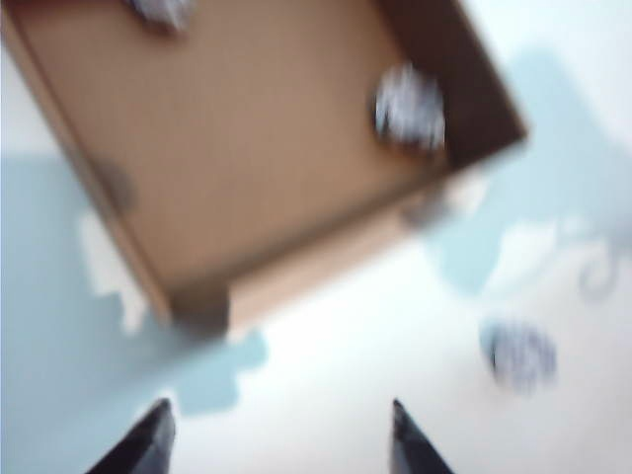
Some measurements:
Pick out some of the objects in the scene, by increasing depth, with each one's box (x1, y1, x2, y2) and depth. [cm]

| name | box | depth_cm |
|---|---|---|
| brown cardboard box | [3, 0, 524, 315] | 24.0 |
| crumpled silver foil ball | [374, 63, 444, 151] | 26.7 |

